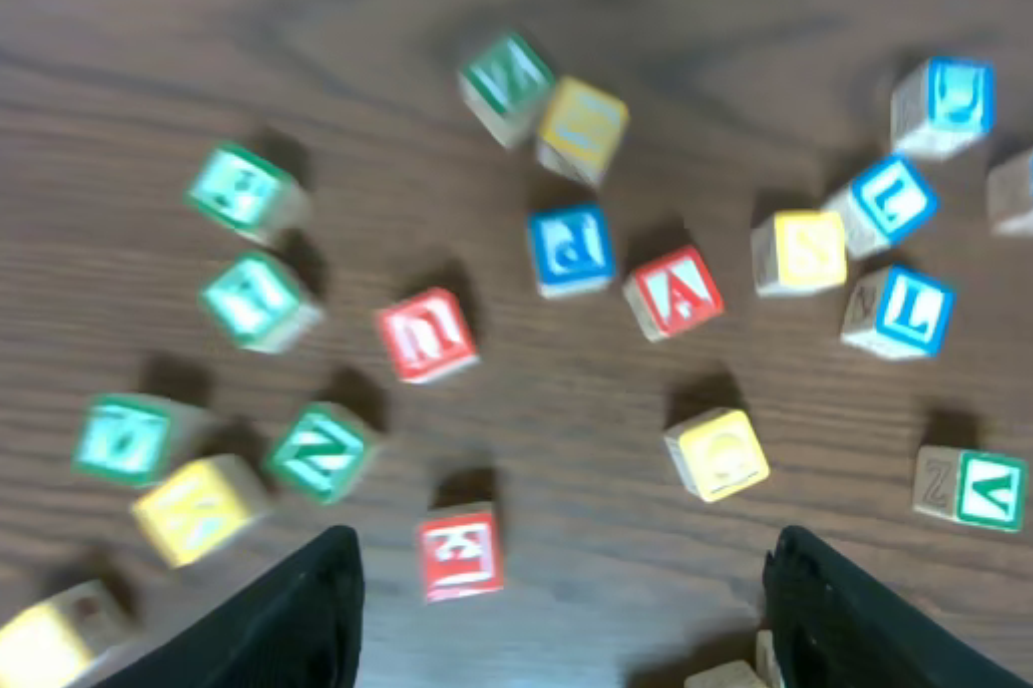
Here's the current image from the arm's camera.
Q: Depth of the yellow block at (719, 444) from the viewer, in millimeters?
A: The camera is 265 mm from the yellow block at (719, 444).
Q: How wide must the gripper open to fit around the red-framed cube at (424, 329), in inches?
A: 1.3 in
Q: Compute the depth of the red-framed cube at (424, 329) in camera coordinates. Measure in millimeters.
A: That's 262 mm.
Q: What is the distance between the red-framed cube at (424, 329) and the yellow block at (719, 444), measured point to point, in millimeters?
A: 128 mm or so.
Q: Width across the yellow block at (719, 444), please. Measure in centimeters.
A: That'd be about 3.1 cm.
